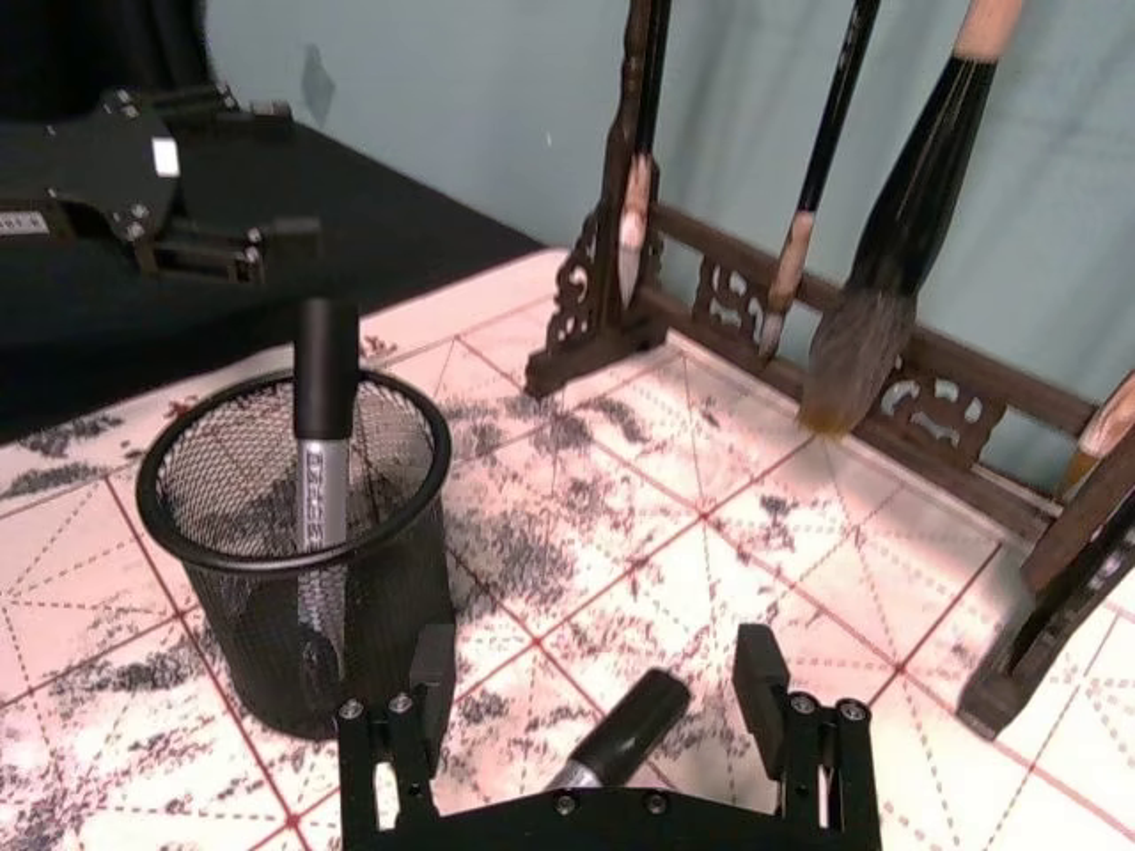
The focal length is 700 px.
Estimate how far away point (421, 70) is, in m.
0.581
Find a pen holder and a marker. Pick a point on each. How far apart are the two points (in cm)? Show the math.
Pen holder: pixel (199, 550), depth ≈ 17.8 cm
Marker: pixel (619, 731), depth ≈ 22.8 cm
Difference across the image ≈ 13.1 cm
Depth difference = 22.8 − 17.8 = 5.0 cm
Distance = √(difference across the image² + depth difference²) = √(13.1² + 5.0²) = 14.0 cm
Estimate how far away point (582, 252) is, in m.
0.358
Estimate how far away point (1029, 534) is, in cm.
25.5
